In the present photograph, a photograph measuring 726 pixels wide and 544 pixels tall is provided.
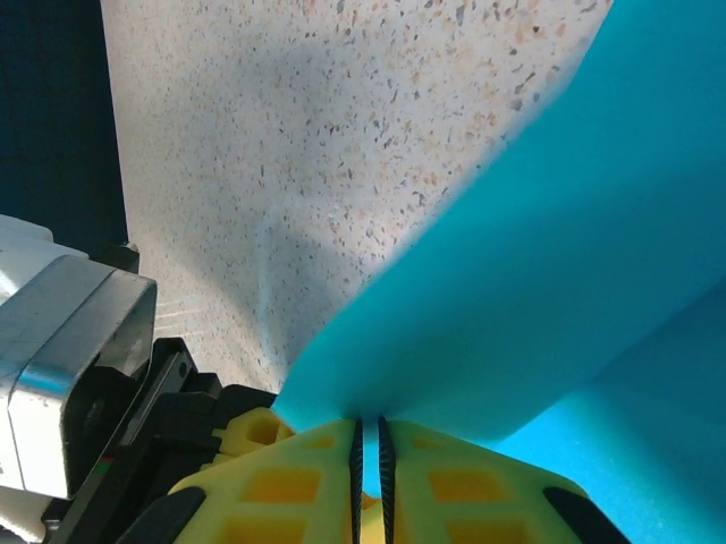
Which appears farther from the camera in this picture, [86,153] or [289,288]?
[86,153]

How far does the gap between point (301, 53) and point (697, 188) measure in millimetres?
144

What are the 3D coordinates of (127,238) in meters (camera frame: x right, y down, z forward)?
(-0.312, -0.050, 0.581)

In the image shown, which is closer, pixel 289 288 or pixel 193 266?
pixel 289 288

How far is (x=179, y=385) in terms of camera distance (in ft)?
0.574

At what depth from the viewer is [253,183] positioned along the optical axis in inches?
8.66

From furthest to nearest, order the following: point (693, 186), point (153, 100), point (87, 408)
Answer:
point (153, 100) > point (87, 408) > point (693, 186)

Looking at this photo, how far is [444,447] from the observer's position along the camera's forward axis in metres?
0.075

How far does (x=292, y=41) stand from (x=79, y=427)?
5.92 inches

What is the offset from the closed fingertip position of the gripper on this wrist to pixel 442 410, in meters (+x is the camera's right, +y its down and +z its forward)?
(0.016, -0.005, 0.005)

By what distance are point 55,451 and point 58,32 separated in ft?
1.896

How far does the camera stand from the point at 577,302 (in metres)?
0.084

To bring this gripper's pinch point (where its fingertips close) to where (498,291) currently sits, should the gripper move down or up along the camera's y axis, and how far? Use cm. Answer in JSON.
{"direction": "up", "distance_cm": 3.2}

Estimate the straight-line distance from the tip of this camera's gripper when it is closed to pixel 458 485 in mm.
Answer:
27

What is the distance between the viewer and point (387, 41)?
130 mm

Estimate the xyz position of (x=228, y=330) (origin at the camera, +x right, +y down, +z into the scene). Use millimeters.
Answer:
(-87, 34, 284)

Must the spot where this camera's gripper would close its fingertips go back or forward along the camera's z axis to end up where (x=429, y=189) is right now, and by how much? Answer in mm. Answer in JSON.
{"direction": "forward", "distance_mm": 32}

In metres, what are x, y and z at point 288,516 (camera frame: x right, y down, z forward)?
(-0.010, 0.031, 0.056)

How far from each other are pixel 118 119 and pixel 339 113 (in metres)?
0.434

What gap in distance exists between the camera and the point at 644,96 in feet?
0.237

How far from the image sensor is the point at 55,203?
532 millimetres

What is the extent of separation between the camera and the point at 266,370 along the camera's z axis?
0.798 feet

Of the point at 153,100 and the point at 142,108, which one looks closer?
the point at 153,100

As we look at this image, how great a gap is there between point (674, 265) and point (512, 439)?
5.5cm

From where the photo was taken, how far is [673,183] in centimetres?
7.1

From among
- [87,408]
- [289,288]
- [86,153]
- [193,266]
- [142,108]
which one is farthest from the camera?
[86,153]

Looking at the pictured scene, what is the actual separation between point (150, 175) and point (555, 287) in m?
0.403
